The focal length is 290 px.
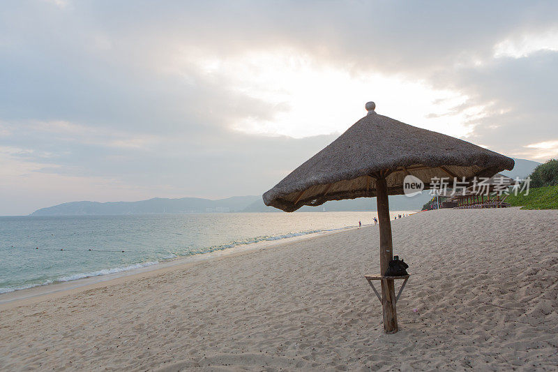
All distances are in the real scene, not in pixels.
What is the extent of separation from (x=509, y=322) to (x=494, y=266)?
112 inches

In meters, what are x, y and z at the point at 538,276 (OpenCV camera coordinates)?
(4.65, 1.63, 5.23)

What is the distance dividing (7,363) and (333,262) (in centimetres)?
750

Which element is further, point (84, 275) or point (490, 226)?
point (84, 275)

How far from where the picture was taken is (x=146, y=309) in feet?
21.9

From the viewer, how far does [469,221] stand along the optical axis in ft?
41.2

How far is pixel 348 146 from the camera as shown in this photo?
3867 millimetres

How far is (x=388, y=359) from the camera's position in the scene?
3.26 metres

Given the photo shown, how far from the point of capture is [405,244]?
33.0 ft

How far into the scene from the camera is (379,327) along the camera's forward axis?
414 centimetres

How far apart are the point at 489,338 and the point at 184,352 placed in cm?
391

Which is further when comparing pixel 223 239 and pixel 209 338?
pixel 223 239

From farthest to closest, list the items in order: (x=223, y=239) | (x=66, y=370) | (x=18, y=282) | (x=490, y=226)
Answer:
(x=223, y=239)
(x=18, y=282)
(x=490, y=226)
(x=66, y=370)

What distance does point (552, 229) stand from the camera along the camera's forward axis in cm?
858

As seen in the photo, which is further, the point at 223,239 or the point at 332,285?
the point at 223,239

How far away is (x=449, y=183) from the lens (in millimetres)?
5430

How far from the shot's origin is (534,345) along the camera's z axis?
3.23m

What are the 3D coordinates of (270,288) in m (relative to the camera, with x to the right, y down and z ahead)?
(-0.21, 2.49, 7.09)

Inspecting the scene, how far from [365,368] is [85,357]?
13.6 ft

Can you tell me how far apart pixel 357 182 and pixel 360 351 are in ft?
9.81

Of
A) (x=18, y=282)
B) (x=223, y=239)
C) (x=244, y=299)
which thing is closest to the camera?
(x=244, y=299)

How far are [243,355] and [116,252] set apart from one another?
27.0m

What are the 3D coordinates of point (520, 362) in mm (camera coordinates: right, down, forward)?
(2440, 1781, 2945)
